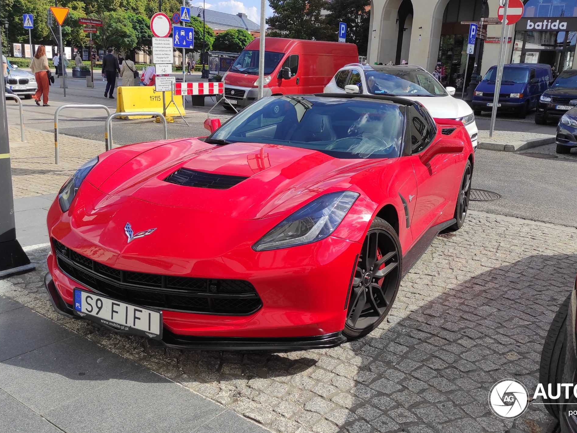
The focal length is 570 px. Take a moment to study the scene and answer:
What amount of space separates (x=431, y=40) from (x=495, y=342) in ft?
106

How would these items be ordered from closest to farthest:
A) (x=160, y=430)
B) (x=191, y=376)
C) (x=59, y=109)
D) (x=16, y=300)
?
(x=160, y=430) → (x=191, y=376) → (x=16, y=300) → (x=59, y=109)

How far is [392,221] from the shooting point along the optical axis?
348 cm

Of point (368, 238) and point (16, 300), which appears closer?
point (368, 238)

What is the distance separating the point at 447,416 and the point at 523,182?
23.0 feet

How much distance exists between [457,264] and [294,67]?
572 inches

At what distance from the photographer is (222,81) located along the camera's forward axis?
17770mm

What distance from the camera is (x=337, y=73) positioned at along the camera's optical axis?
12.5 metres

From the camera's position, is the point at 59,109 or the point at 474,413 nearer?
the point at 474,413

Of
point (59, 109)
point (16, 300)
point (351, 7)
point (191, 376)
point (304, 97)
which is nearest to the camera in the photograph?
point (191, 376)

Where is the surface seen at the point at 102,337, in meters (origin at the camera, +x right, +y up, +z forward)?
(-1.07, -0.70, 3.28)

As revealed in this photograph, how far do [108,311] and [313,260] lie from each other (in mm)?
1052

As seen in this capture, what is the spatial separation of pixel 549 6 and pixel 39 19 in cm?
5129

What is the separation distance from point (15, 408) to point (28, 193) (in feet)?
15.2

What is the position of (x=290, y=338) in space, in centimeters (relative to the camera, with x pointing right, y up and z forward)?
(1, -59, 275)

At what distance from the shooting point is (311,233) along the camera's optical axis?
273 cm

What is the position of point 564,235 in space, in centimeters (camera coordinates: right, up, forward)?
(290, -20, 593)

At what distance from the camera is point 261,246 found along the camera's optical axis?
2.66 meters

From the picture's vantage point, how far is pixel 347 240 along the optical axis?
9.17 ft

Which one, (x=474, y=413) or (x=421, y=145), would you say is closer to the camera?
(x=474, y=413)

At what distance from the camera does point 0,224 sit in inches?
162

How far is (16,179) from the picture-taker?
7.44m

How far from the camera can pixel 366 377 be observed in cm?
295
